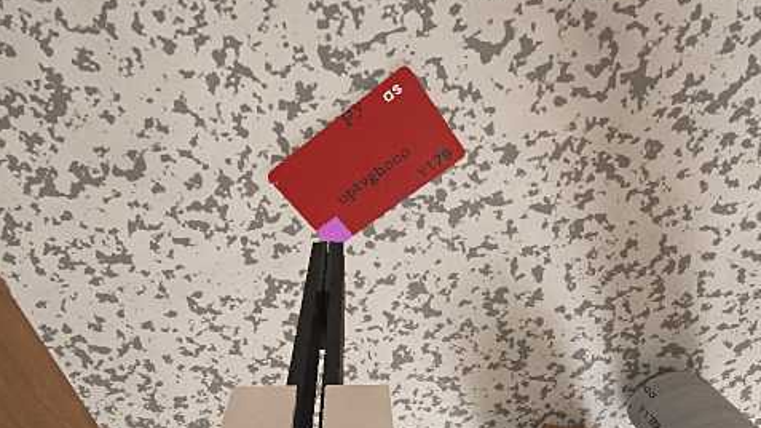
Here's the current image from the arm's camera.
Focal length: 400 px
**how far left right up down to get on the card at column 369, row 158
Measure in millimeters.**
right 18 mm / up 28 mm

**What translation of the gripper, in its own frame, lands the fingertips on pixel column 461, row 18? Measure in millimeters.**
right 57 mm / up 91 mm / forward 59 mm

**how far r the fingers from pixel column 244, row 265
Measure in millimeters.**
80 mm

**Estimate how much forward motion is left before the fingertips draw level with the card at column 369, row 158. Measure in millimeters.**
56 mm

